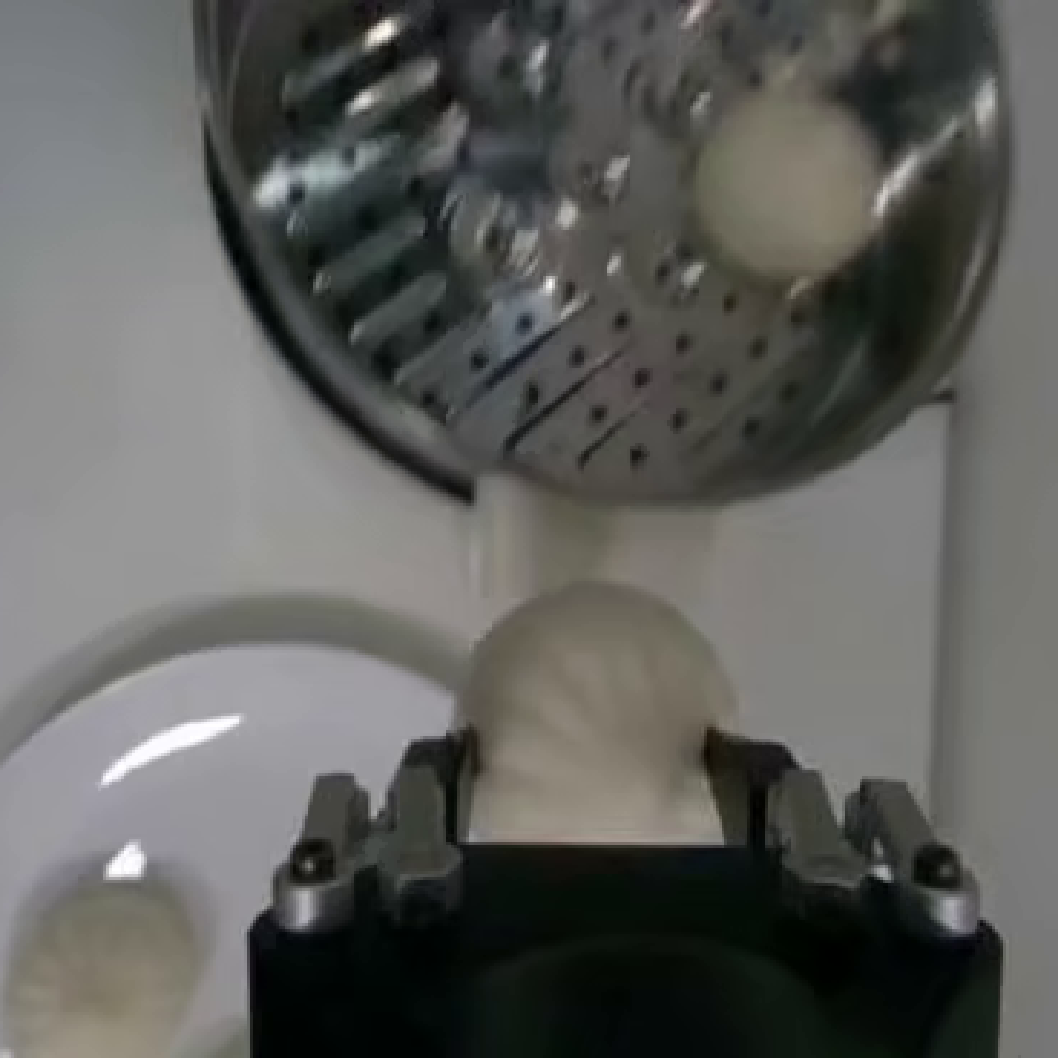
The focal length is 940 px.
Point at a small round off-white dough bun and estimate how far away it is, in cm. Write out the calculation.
Pixel: (789, 162)
Endpoints: (771, 276), (801, 92)
Span in the image = √((801 − 771)² + (276 − 92)²) = 186 px
Actual span ≈ 7.6 cm
Distance = focal length × actual span / span in the image = 940 × 7.6 / 186 = 38.4 cm
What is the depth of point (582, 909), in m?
0.149
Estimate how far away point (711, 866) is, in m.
0.160
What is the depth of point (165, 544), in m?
0.466
